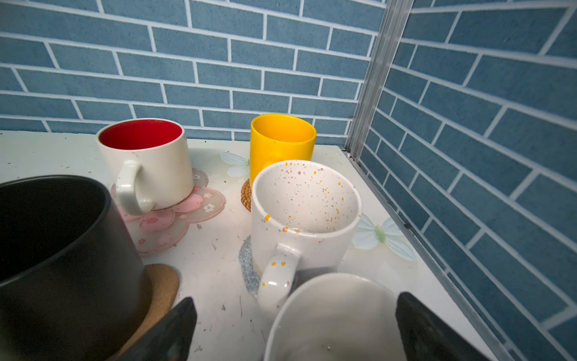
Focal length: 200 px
The speckled mug located at (307,209) is located 13.8 cm from the end effector's fingertips.
The black cup lies roughly 11.3 cm from the fingertips.
In the wrist camera image, pointing straight at the yellow mug located at (293,136) requires the gripper to move up.
The lateral shift required before the jaws line up with the yellow mug located at (293,136) is 0.1 cm to the right.
The pale mug located at (163,172) lies at roughly 23.0 cm from the camera.
The lateral move that lines the hand up with the pale mug located at (163,172) is 14.7 cm to the left.
